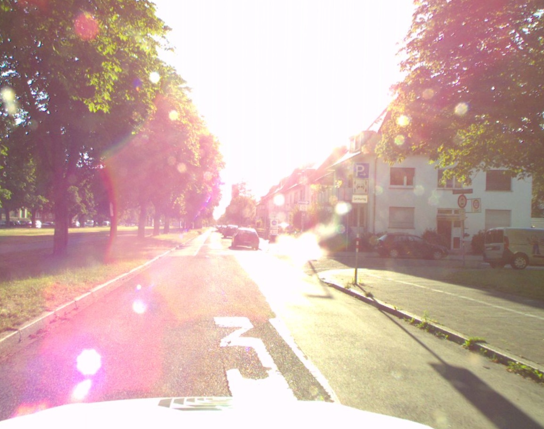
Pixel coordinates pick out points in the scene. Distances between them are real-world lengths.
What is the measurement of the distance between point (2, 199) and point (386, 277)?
59290 mm

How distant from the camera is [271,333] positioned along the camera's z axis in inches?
270

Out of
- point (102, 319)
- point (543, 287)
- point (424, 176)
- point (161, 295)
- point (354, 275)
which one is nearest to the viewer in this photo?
point (102, 319)

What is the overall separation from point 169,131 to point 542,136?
15.9 meters

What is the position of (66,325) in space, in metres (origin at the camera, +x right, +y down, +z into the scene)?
(-3.31, 1.76, 6.84)

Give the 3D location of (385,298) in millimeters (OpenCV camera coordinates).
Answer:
(2375, 1854, 10722)

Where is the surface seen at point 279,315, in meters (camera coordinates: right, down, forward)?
(0.06, 1.77, 8.24)

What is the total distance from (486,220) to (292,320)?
3054 cm

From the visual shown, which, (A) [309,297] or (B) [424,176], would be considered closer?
(A) [309,297]

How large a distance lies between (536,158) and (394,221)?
20014 millimetres

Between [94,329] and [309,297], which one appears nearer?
[94,329]

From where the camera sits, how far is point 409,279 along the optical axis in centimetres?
1505

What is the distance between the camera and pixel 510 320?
870 cm

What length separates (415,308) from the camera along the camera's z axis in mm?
9637

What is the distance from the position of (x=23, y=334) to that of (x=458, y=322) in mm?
6911

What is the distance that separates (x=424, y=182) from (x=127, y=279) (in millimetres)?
26315

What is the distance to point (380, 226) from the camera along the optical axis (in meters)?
34.1

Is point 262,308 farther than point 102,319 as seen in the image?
Yes

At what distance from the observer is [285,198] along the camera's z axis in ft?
257

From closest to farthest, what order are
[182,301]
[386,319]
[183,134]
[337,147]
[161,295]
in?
[386,319] < [182,301] < [161,295] < [183,134] < [337,147]

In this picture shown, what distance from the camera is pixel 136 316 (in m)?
7.69

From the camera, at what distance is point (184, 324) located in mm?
7247

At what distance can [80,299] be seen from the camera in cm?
853
